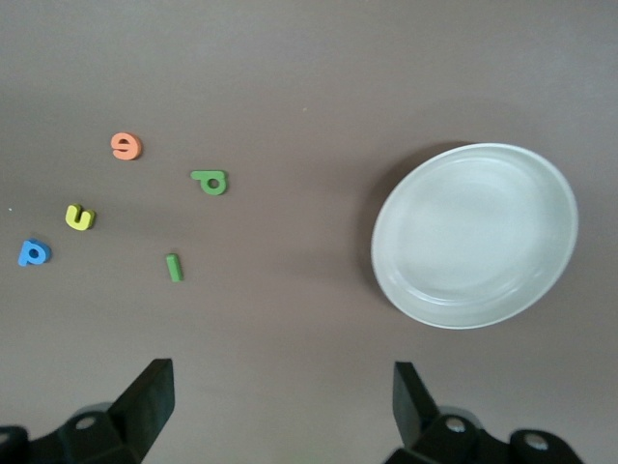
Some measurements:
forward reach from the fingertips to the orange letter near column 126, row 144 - 21 cm
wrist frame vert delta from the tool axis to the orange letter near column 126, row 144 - up 12 cm
